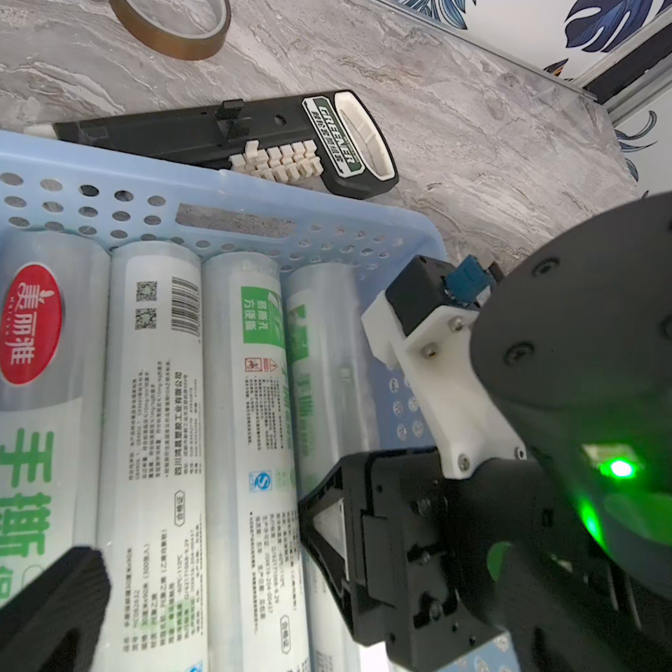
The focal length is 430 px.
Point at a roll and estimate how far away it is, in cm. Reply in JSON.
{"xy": [260, 647], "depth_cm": 20.0}
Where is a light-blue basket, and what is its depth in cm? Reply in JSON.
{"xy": [6, 182], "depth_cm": 18.5}
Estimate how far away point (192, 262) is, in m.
0.239
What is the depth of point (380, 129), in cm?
39.5
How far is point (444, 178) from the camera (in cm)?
43.9
